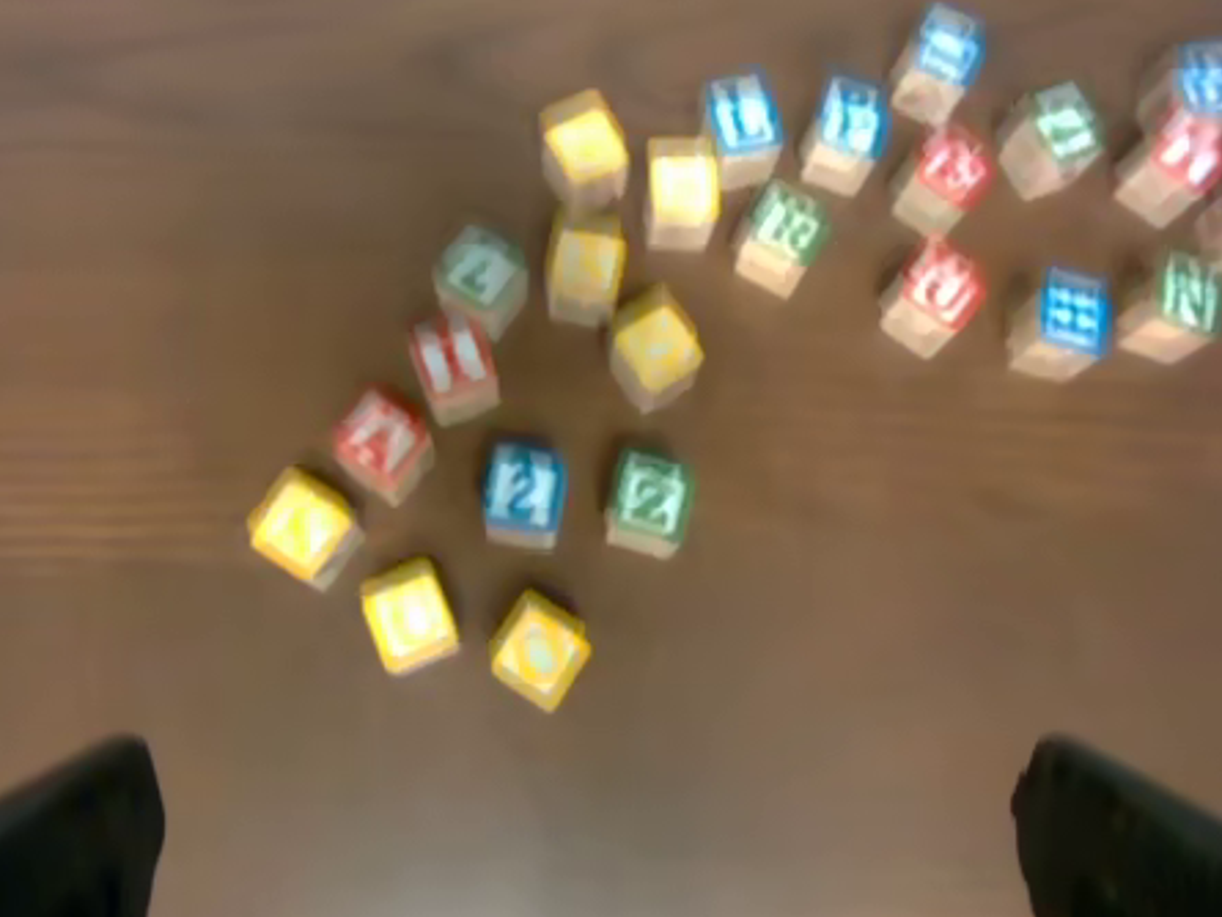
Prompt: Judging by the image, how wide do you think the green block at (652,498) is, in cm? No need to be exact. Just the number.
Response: 3

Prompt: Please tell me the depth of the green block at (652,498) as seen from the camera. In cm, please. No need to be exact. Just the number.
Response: 37

